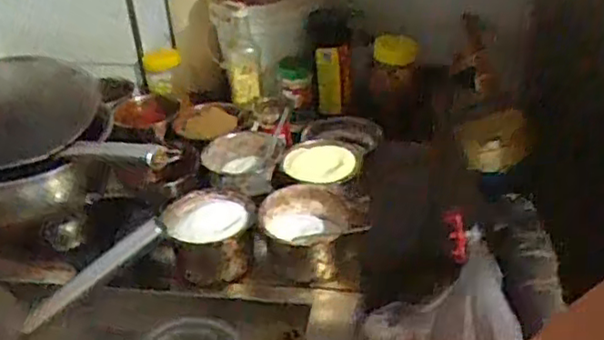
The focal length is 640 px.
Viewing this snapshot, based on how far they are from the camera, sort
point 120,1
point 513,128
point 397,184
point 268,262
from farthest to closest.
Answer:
point 120,1 → point 397,184 → point 268,262 → point 513,128

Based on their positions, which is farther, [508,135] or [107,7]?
[107,7]

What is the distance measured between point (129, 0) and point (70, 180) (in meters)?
0.448

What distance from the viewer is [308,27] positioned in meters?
1.129

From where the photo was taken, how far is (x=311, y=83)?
1.212m

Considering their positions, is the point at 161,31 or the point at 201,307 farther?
the point at 161,31

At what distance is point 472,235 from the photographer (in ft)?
2.601

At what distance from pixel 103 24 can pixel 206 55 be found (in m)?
0.212

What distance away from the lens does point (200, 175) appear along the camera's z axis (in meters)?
1.009

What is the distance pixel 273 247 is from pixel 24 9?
2.535 ft

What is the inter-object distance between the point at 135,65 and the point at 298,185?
0.495 metres

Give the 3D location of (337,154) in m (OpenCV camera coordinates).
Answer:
(0.058, -0.026, 1.044)

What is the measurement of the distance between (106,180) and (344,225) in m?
0.368

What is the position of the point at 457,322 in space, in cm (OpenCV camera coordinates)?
(21.0, 20.6, 86.8)

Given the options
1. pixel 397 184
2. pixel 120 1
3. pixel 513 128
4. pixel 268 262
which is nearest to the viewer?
pixel 513 128

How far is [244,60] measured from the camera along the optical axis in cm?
122.0

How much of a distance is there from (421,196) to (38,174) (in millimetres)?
581

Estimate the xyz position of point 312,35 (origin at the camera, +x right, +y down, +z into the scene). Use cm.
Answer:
(1.9, -24.3, 116.0)

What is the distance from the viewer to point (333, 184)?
97.7cm

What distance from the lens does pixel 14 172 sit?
37.56 inches

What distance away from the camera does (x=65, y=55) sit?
132.0 cm

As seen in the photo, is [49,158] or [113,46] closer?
[49,158]

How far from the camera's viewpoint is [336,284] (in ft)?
3.002
